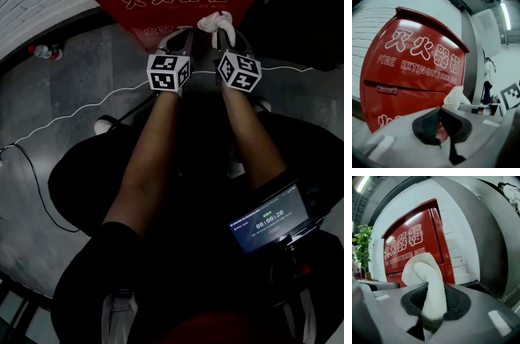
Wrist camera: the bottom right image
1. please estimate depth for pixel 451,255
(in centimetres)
Roughly 34.0 cm.
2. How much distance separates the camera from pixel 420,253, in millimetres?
Roughly 135 mm.
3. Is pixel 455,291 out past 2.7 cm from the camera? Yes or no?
Yes.
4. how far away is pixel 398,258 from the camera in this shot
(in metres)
Roughly 0.157 m.
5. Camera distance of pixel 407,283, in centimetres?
Roughly 12.2 cm.
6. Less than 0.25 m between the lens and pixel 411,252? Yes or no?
Yes.
